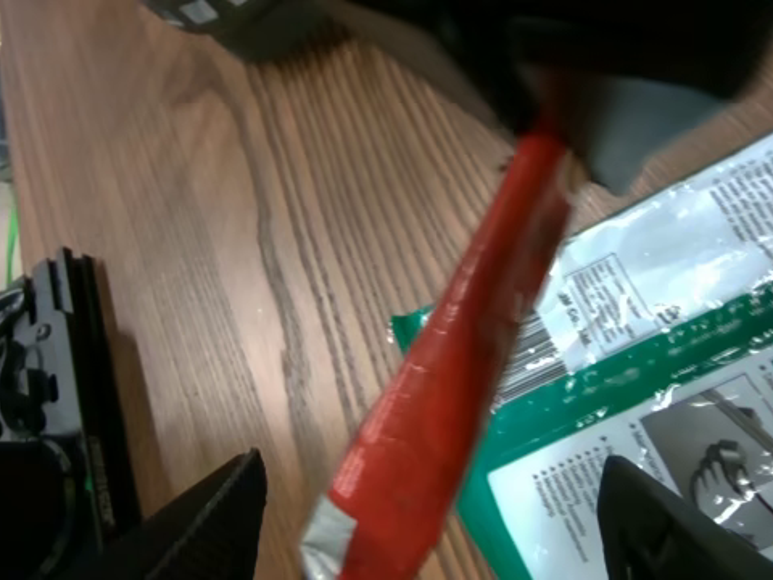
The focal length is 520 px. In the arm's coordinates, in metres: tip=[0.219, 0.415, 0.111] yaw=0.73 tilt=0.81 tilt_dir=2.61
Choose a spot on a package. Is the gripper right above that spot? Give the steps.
Package: at (731, 360)
Where the gripper would land: (430, 480)
Error right in the image ≈ 0.074 m
Error up in the image ≈ 0.038 m
Image right, in the arm's axes = (cos(yaw), sin(yaw)) = (cos(0.73), sin(0.73)) = (0.745, 0.667)
Image up, in the arm's axes = (-sin(yaw), cos(yaw)) = (-0.667, 0.745)
Move = error right × image right + error up × image up = 0.074 × (0.745, 0.667) + 0.038 × (-0.667, 0.745) = (0.030, 0.078) m
Target = tip + move = (0.219, 0.415) + (0.030, 0.078) = (0.249, 0.493) m
Length of the move = √(0.030² + 0.078²) = 0.084 m
Lined up (within 0.02 m)? 0.084 ≥ 0.02, so no
